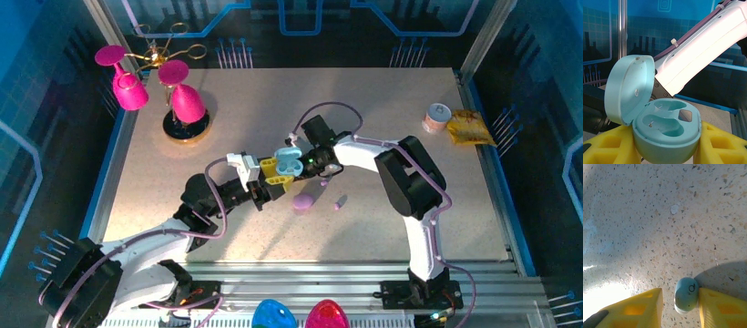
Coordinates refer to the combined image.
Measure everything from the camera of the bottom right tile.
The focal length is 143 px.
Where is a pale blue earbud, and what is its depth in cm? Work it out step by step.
Location: (687, 294)
Endpoints: (685, 313), (687, 277)
Span in the image = √((687 − 685)² + (313 − 277)²) = 36 px
Physical span ≈ 2.3 cm
Distance from the camera = focal length × physical span ÷ span in the image = 143 × 2.3 ÷ 36 = 9.1 cm
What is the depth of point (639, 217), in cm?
13.3
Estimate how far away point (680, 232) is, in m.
0.107
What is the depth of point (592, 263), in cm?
19.1
